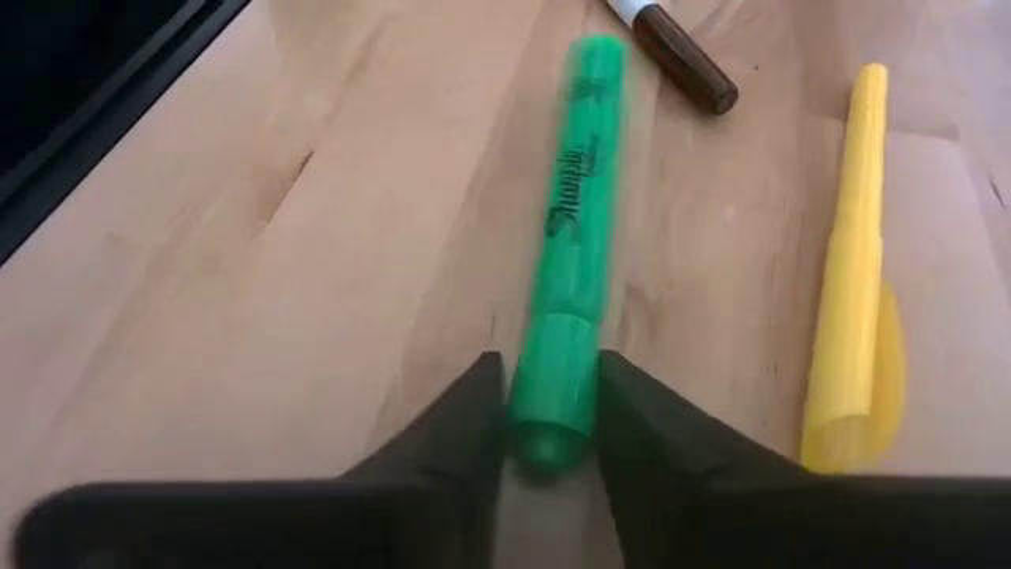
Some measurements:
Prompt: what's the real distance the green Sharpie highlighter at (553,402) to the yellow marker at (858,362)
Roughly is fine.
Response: roughly 6 cm

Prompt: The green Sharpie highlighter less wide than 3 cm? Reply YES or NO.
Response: YES

